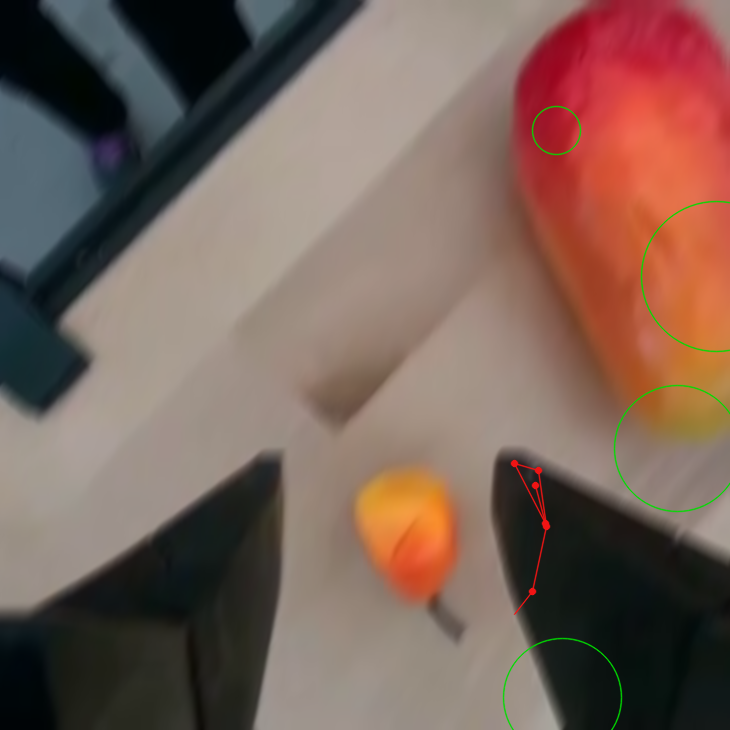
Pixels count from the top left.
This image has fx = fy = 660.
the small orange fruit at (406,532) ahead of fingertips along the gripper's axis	46 millimeters
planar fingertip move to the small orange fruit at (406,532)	11 millimeters to the right, then 43 millimeters down
